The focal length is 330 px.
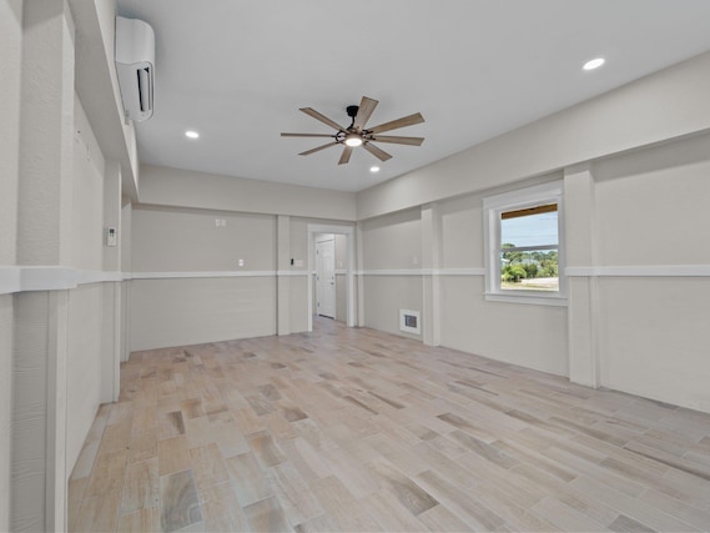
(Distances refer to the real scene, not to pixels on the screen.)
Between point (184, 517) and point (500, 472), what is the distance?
1.62 meters

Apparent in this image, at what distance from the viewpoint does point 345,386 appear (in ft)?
10.2

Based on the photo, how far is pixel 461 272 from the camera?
181 inches

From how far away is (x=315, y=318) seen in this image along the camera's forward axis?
767 centimetres

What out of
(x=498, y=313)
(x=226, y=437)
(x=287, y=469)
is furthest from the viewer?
(x=498, y=313)

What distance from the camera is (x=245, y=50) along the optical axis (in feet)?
7.40

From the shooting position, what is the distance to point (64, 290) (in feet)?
3.40

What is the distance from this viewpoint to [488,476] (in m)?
1.79

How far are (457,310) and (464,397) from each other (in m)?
1.92

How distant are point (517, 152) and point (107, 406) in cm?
464

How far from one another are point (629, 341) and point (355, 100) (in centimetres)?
326

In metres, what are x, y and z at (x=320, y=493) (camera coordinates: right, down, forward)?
(-0.18, 1.14, 1.63)

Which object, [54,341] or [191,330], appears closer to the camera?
[54,341]

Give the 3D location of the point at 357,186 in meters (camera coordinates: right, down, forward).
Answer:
(0.03, -1.44, 5.88)

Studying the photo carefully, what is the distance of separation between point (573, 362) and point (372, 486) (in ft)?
8.49

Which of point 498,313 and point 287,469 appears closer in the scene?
point 287,469

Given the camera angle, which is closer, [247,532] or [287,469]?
[247,532]

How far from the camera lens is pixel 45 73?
99 cm

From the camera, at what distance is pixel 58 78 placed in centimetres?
100

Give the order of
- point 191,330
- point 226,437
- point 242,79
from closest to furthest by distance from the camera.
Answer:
1. point 226,437
2. point 242,79
3. point 191,330

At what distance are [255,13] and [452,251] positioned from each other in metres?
3.67

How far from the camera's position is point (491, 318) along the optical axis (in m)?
4.21

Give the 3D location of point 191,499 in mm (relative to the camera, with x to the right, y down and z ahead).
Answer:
(-805, 1146, 1565)
